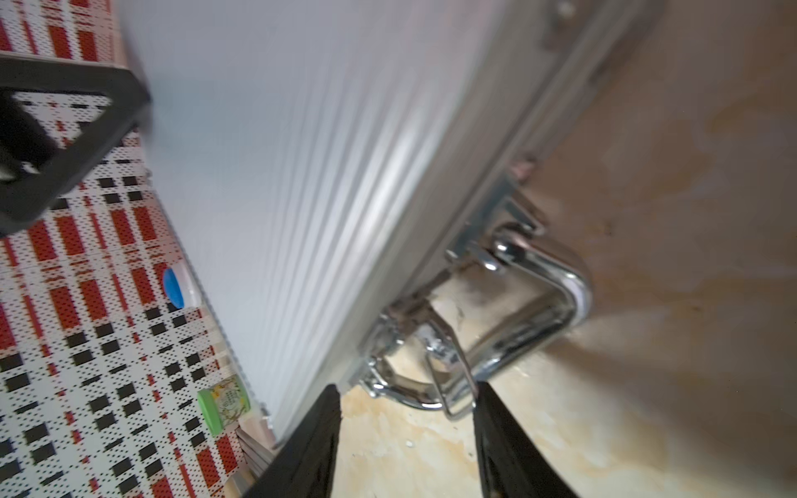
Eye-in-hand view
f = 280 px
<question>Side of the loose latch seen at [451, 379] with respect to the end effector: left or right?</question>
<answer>In the photo, the loose latch seen at [451, 379] is found to the right of the gripper.</answer>
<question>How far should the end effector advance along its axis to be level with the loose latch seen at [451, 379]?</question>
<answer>In the pointing direction, the distance still to close between the jaws and the loose latch seen at [451, 379] is 0.9 inches.</answer>
